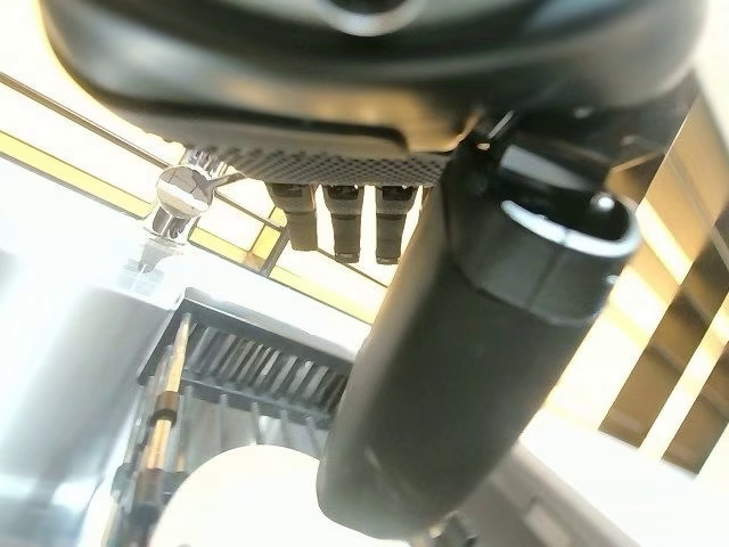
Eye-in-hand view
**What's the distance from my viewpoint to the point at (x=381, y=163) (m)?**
about 0.076 m

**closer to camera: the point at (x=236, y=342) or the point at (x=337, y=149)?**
the point at (x=337, y=149)

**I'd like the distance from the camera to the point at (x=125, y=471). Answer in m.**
about 0.188 m

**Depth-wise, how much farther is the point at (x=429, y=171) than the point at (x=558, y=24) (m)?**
about 0.034 m

